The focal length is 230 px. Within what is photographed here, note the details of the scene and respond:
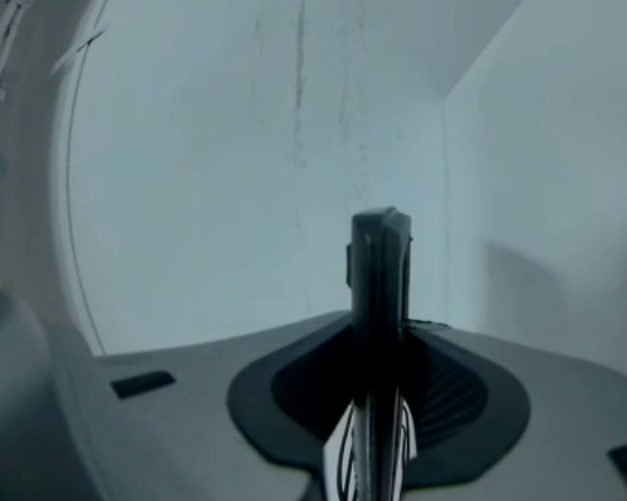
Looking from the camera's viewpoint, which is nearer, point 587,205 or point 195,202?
point 587,205

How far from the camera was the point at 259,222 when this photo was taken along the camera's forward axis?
0.522 m

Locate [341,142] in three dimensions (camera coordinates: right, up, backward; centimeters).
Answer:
(5.0, 21.7, -42.3)

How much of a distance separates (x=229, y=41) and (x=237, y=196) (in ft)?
1.322

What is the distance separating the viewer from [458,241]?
363 mm

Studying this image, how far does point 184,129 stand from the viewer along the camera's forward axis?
0.528 metres

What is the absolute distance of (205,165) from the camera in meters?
0.531

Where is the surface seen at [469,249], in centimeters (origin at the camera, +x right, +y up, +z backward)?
(25.6, -0.7, -32.2)

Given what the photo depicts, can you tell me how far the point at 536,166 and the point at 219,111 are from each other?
2.047ft

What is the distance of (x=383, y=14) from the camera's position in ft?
1.027

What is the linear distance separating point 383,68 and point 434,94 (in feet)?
0.406

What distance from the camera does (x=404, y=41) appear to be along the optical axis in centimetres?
32.0

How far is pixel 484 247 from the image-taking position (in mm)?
273

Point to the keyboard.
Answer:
[380,286]

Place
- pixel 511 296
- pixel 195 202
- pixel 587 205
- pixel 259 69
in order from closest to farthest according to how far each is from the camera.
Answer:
pixel 587 205, pixel 511 296, pixel 259 69, pixel 195 202

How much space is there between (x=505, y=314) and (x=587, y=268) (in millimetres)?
158

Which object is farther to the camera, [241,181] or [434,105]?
[241,181]

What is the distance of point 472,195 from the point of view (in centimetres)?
28.7
